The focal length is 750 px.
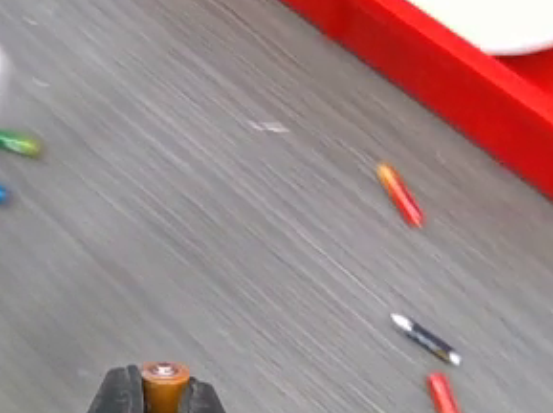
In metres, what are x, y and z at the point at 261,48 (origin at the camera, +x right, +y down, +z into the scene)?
(-0.012, -0.107, 0.534)

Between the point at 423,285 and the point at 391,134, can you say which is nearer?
the point at 423,285

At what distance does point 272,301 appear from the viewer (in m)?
0.447

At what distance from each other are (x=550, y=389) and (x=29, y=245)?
0.317 m

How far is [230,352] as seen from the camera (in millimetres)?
429

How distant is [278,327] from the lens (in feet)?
1.442

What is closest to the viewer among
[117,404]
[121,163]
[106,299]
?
[117,404]

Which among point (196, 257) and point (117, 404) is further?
point (196, 257)

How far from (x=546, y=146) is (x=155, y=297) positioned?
0.242 metres

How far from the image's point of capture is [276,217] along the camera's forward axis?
47.4 centimetres

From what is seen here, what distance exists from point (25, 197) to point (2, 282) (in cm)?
5.9

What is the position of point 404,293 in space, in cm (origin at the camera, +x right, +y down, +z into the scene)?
(7.5, 5.3, 45.7)

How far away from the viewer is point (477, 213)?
48.8cm

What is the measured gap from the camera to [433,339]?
0.436 m

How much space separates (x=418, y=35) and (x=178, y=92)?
15.7 centimetres

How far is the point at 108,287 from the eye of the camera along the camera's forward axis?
441 millimetres

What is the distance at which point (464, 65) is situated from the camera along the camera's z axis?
0.451 meters

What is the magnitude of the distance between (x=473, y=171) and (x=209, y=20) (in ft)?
0.680

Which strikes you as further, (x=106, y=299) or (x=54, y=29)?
(x=54, y=29)

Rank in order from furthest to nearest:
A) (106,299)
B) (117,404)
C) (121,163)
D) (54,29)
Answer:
(54,29), (121,163), (106,299), (117,404)

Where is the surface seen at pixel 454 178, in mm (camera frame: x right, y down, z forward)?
(111, -16, 498)

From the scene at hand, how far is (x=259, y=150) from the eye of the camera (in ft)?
1.627
